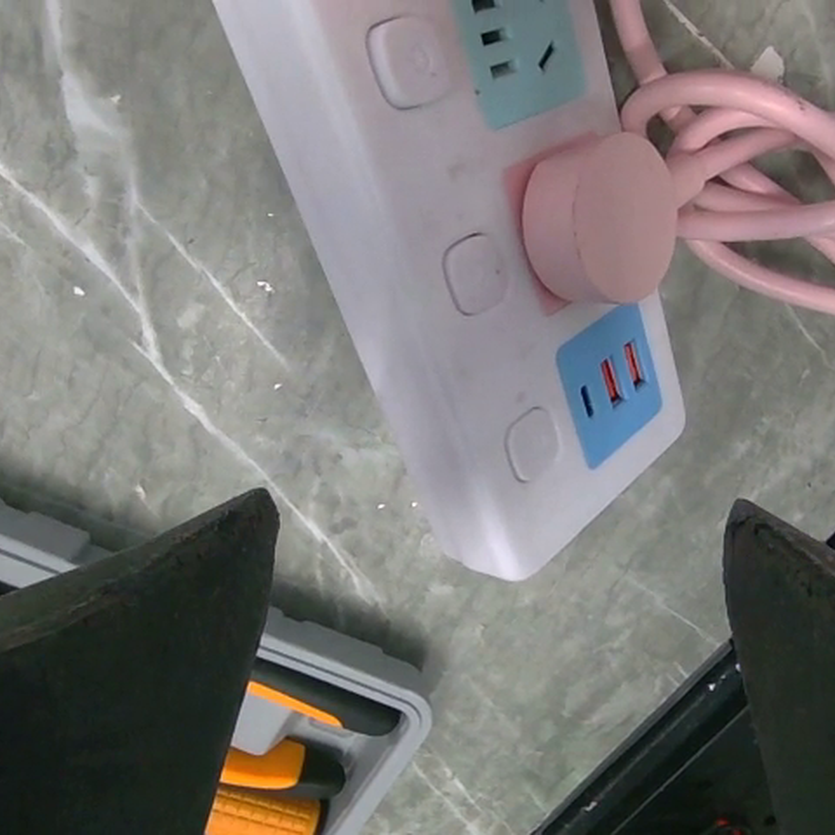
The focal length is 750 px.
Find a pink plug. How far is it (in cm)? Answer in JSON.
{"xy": [597, 218], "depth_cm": 15.6}
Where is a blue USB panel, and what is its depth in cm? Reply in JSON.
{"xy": [611, 385], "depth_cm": 19.2}
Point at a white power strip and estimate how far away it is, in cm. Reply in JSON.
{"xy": [404, 192], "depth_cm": 14.2}
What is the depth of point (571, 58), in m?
0.167
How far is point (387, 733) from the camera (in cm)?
25.3
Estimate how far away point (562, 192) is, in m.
0.153
